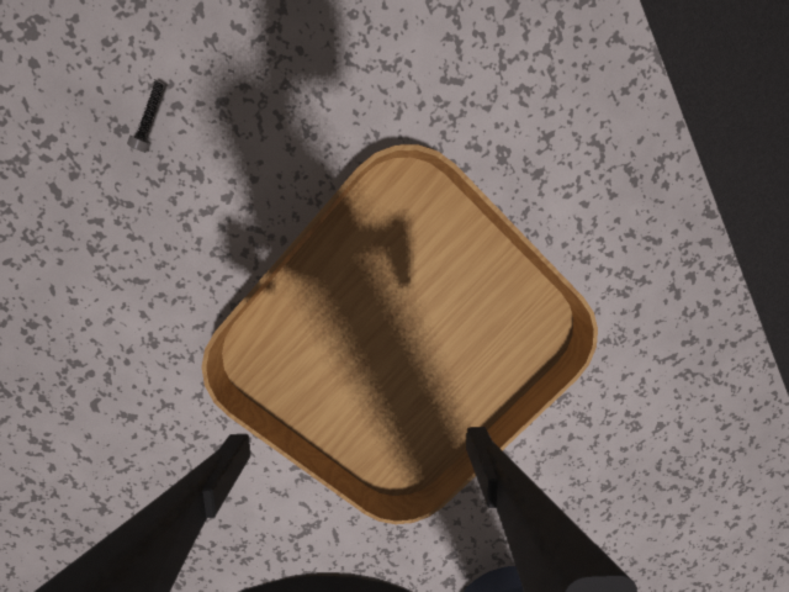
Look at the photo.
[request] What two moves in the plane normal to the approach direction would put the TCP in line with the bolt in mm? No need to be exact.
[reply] Approximately 120 millimeters to the left and 133 millimeters up.
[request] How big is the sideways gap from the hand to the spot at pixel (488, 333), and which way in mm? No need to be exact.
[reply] Probably 79 millimeters to the right.
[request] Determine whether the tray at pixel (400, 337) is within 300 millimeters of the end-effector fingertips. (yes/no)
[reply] yes
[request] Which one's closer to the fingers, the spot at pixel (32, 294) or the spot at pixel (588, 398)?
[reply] That would be the spot at pixel (588, 398).
